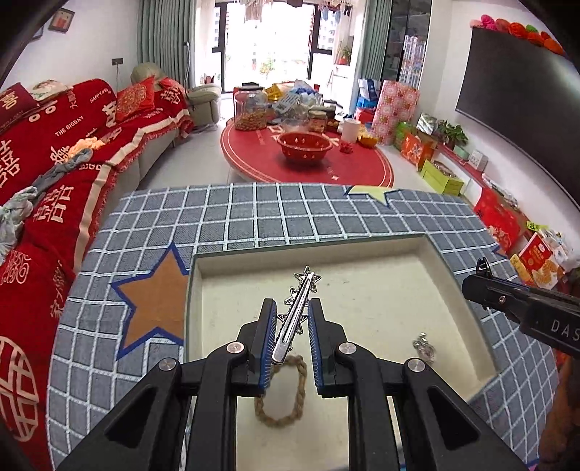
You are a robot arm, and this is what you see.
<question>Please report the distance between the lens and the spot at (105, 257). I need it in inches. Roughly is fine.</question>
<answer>approx. 9 in</answer>
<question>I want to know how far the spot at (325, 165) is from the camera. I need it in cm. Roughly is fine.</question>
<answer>approx. 70 cm</answer>
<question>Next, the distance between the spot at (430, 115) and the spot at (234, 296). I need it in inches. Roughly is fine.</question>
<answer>approx. 112 in</answer>
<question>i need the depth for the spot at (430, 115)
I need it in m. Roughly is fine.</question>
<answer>approx. 1.90 m</answer>
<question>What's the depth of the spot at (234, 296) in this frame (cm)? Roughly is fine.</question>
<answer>approx. 22 cm</answer>
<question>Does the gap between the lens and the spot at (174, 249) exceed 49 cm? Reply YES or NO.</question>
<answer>NO</answer>
